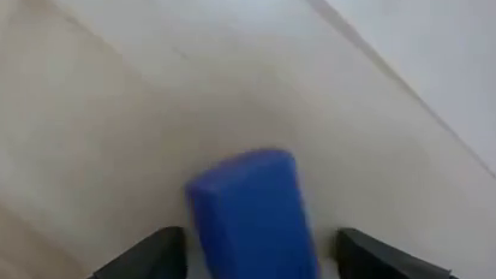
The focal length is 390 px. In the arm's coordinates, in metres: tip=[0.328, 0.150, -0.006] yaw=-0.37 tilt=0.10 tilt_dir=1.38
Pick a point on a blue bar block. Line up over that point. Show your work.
Blue bar block: at (254, 241)
Where the gripper would land: (264, 241)
Error right in the picture ~ -0.003 m
Error up in the picture ~ 0.005 m
Picture right, in the arm's axes = (cos(yaw), sin(yaw)) = (cos(-0.37), sin(-0.37)) = (0.932, -0.362)
Picture up, in the arm's axes = (-sin(yaw), cos(yaw)) = (0.362, 0.932)
Move = error right * picture right + error up * picture up = -0.003 * (0.932, -0.362) + 0.005 * (0.362, 0.932) = (-0.001, 0.006) m
Target = tip + move = (0.328, 0.150) + (-0.001, 0.006) = (0.327, 0.156) m
Length of the move = sqrt((-0.001)**2 + 0.006**2) = 0.006 m
Lined up to begin with (within 0.02 m)? 0.006 < 0.02, so yes
